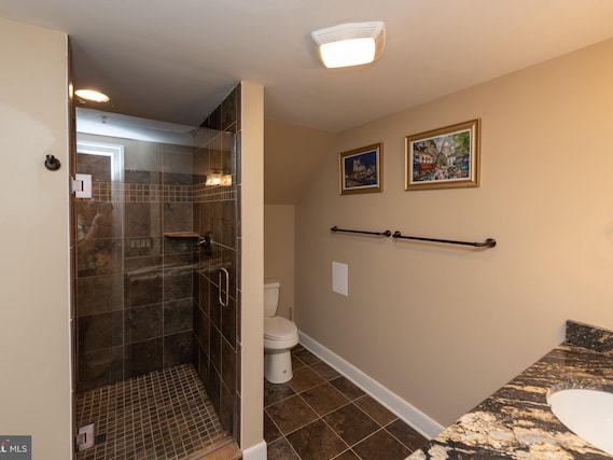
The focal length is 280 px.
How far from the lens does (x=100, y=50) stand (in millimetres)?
1228

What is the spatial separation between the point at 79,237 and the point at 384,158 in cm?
233

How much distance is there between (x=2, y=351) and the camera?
103 centimetres

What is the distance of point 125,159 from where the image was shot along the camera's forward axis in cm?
214

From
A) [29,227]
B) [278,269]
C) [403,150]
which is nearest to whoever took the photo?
[29,227]

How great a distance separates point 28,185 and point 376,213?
6.56 ft

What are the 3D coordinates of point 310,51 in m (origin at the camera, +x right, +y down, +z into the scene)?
(0.02, -0.79, 1.23)

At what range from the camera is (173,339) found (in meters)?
2.47

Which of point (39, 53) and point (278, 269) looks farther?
point (278, 269)

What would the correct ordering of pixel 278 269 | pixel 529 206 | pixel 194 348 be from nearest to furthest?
pixel 529 206, pixel 194 348, pixel 278 269

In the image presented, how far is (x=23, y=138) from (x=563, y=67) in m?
2.31

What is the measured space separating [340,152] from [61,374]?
231cm

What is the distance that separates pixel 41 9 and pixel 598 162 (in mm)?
2253

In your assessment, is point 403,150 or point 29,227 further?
point 403,150

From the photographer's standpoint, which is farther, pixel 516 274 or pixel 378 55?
pixel 516 274

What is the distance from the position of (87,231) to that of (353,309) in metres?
2.21

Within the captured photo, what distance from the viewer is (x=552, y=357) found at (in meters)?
1.16

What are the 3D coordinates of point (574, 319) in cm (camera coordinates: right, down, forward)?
(122, 41, 130)

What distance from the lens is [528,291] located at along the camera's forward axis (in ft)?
4.72

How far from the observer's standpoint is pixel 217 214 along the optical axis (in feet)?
6.33

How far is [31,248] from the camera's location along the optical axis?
1067mm

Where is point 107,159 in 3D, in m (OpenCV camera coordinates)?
(-1.49, -0.52, 2.06)

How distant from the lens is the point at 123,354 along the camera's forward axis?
2.26 metres
